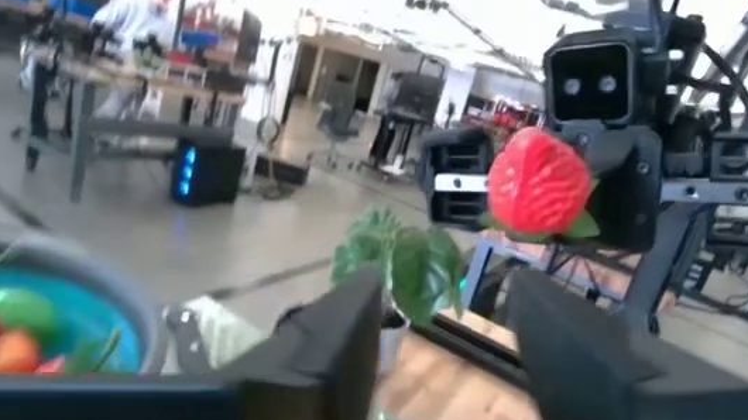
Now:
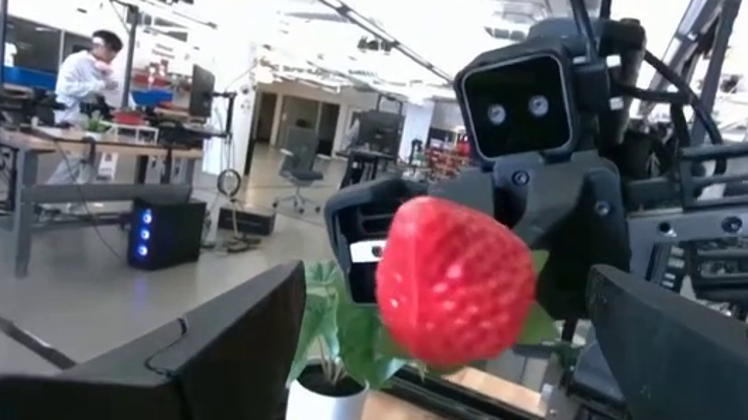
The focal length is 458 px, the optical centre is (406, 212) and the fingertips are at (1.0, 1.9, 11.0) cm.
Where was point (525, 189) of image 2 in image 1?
[585, 147]
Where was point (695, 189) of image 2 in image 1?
[721, 165]
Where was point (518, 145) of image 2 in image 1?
[585, 113]
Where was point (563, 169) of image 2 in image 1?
[618, 136]
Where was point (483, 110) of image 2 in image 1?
[561, 82]
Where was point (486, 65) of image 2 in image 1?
[570, 46]
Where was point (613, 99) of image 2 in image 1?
[669, 86]
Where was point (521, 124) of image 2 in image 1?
[591, 97]
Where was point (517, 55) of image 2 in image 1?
[596, 41]
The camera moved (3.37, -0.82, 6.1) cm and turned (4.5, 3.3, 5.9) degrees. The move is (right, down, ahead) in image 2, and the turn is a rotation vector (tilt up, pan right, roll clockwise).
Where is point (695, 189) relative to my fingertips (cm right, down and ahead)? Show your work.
Same point in image 1: (721, 165)
Lens distortion: small, but the shift is too small to rely on once the turn is undone
Depth by eye ≈ 17.4 cm
Right of the camera = (x - centre x) * depth / focal length = (695 - 406) * 17.4 / 458 = 11.0 cm
Down from the camera = (y - centre y) * depth / focal length = (189 - 212) * 17.4 / 458 = -0.9 cm
From the fingertips = (right, down, depth) - fingertips = (11.0, -0.9, 17.4) - (1.0, 1.9, 11.0) = (10.0, -2.8, 6.4) cm
If I closed now, would that point be between the fingertips? no
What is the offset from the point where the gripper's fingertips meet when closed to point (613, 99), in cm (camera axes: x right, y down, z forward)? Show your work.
Same point in image 1: (669, 86)
Lens distortion: small
Corrected for the turn = (669, 86) rotated by (-4.5, -3.3, -5.9) degrees = (619, 103)
Disparity in x = 619 - 613 = 6 px, too small to triangulate
Depth by eye ≈ 23.4 cm
Right of the camera = (x - centre x) * depth / focal length = (613 - 406) * 23.4 / 458 = 10.6 cm
Down from the camera = (y - centre y) * depth / focal length = (99 - 212) * 23.4 / 458 = -5.8 cm
From the fingertips = (right, down, depth) - fingertips = (10.6, -5.8, 23.4) - (1.0, 1.9, 11.0) = (9.6, -7.7, 12.4) cm
If I closed now, would that point be between the fingertips? no
